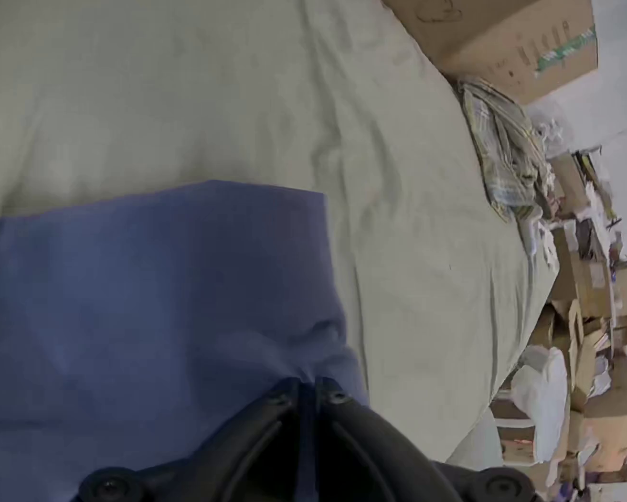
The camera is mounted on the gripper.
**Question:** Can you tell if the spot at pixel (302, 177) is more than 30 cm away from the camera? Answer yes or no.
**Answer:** No

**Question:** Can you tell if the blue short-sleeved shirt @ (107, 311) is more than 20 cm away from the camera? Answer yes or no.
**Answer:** No

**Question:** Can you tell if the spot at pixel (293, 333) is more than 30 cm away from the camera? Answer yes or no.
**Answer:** No

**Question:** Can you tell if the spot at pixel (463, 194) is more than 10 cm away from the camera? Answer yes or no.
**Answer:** Yes

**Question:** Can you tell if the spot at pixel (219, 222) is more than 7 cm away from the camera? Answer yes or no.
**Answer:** Yes

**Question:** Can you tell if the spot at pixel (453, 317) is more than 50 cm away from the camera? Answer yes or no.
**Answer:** No

